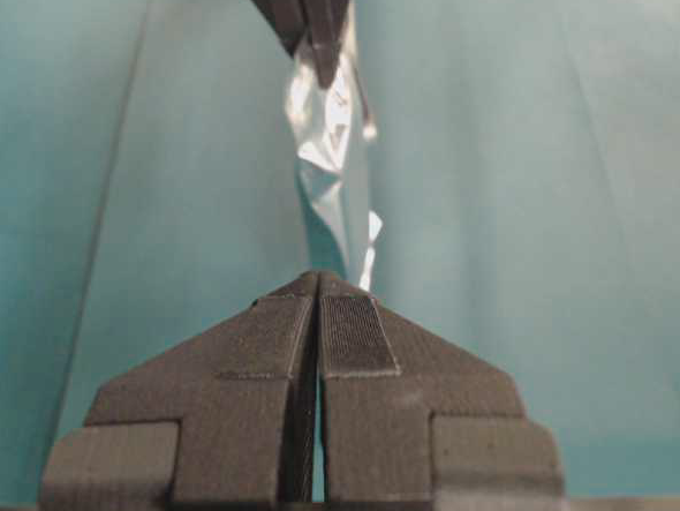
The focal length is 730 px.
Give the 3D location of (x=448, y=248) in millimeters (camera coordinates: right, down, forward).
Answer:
(72, -5, 486)

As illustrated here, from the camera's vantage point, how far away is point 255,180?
50.9cm

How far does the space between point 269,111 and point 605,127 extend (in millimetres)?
253

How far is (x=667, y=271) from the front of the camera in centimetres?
47.7

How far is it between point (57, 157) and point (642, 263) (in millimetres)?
409

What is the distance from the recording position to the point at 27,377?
1.391ft

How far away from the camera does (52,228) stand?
48.4cm

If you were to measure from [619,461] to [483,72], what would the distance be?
32.0 cm

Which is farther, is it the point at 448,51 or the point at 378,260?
the point at 448,51

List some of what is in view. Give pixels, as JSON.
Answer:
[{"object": "bag", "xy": [332, 157]}]

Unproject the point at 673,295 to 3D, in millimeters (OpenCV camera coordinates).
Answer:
(212, 26, 466)

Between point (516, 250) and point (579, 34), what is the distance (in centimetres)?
23.8

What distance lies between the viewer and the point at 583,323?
0.45m

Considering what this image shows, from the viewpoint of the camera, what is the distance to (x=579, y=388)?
1.409ft

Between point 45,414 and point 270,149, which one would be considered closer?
point 45,414

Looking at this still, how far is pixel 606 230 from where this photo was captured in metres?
0.50

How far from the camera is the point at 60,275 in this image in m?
0.46
